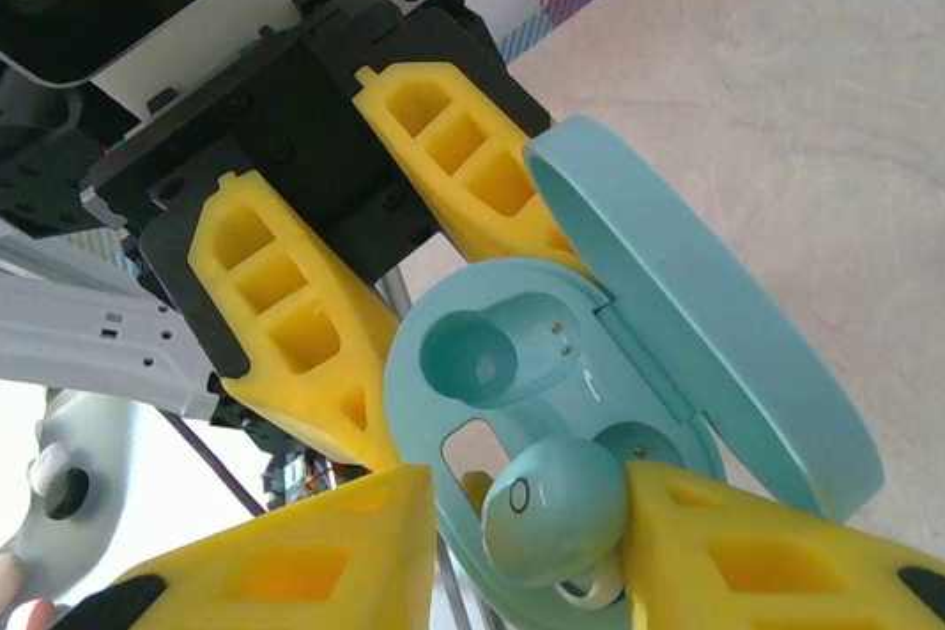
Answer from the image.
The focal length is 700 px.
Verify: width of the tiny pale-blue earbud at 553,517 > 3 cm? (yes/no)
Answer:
No
